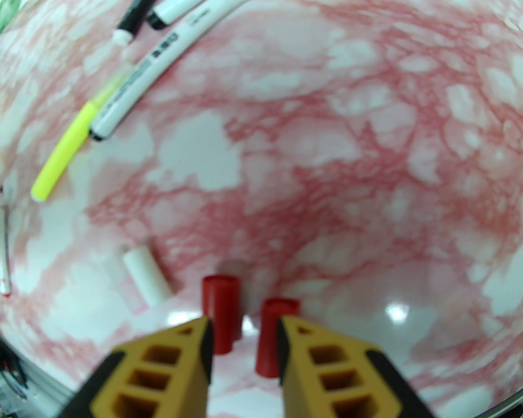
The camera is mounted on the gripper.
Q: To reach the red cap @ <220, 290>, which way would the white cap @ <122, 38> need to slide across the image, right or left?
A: right
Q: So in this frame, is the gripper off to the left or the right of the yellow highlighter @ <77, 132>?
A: right
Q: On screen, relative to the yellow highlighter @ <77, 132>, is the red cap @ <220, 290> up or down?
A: down
